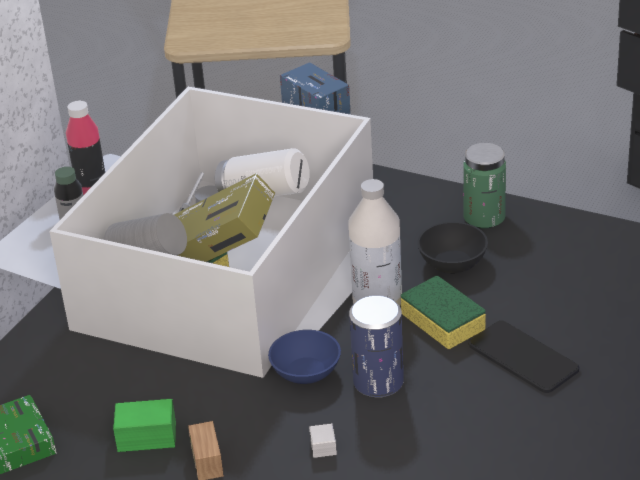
what is distance between the jar near [484, 185] and pixel [479, 220]
Use a full sentence.
A straight line from the jar near [484, 185] to pixel [479, 220] would be 0.2 ft long.
distance from camera to the jar near [484, 185]? Use a full sentence.
From where the picture was taken, the jar near [484, 185] is about 7.1 ft away.
Tell me how far it is between the bottle near [375, 246] and the bowl near [304, 356]. Use a full sentence.
The direct distance between the bottle near [375, 246] and the bowl near [304, 356] works out to 0.6 ft.
Work out how far pixel [97, 52] is from pixel [210, 345]. Tell me briefly.
Pixel [97, 52] and pixel [210, 345] are 8.7 ft apart.
Please report the distance between the lens and the bowl near [304, 356]. Use a full sentence.
The bowl near [304, 356] lies at roughly 6.6 ft from the camera.
Determine the distance from pixel [91, 292] to pixel [190, 372]. Use a full sentence.
The vector from pixel [91, 292] to pixel [190, 372] has a length of 0.6 ft.
Range to pixel [27, 316]? Tell me briefly.
Pixel [27, 316] appears at a camera distance of 7.0 ft.
